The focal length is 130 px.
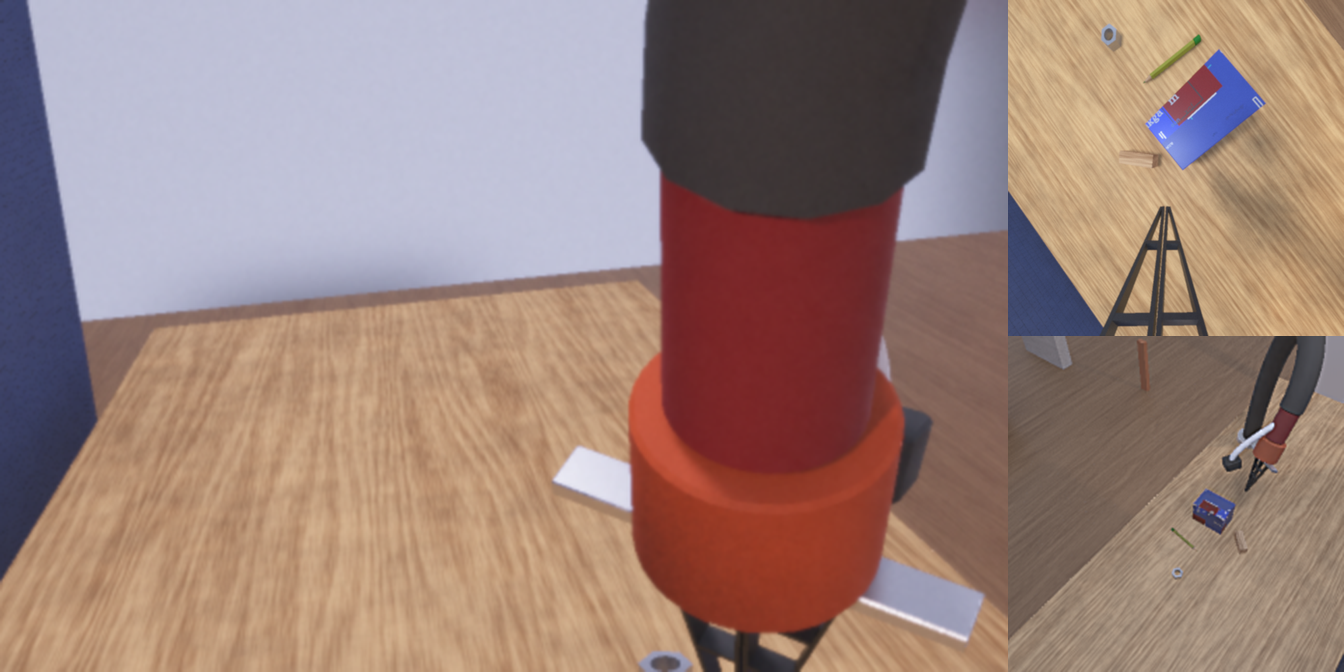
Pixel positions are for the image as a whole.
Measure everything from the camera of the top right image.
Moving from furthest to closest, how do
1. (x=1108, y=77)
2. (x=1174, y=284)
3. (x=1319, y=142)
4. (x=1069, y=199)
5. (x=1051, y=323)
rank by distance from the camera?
(x=1051, y=323), (x=1069, y=199), (x=1174, y=284), (x=1108, y=77), (x=1319, y=142)

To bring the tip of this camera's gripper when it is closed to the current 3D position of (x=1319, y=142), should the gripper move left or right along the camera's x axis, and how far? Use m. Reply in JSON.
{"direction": "right", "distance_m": 0.198}

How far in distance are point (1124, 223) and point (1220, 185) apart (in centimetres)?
19.7

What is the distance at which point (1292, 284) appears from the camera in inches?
7.85

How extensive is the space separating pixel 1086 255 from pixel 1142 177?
232 mm

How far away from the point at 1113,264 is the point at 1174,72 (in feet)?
1.26

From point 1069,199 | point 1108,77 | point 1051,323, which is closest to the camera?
point 1108,77

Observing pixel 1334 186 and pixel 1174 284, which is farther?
pixel 1174 284

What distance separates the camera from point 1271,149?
0.597 feet

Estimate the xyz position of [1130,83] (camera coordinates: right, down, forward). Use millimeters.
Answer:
(-77, -141, 213)

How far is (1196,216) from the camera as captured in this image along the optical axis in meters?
0.22

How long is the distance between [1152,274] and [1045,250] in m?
0.35

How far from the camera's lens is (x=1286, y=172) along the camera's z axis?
0.596ft

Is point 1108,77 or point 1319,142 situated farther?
point 1108,77

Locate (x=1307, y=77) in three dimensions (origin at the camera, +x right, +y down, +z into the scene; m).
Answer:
(0.169, -0.116, 0.163)

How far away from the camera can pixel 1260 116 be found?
17.9 centimetres

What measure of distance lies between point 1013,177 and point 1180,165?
427 millimetres

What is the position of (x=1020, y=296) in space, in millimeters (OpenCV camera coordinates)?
(-357, 294, 292)

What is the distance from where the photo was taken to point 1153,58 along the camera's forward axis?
0.20 metres

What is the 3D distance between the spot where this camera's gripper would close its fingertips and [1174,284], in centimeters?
25.4

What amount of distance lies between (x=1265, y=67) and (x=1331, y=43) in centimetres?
7.3

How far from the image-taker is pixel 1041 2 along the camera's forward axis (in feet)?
0.75

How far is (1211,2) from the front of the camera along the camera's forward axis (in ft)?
0.57

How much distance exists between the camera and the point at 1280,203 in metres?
0.19

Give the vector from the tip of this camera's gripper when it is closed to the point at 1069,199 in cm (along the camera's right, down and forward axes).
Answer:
(-22.2, 3.9, 18.7)

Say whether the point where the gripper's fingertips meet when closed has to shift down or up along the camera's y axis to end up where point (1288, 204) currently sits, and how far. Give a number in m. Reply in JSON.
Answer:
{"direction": "down", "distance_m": 0.026}
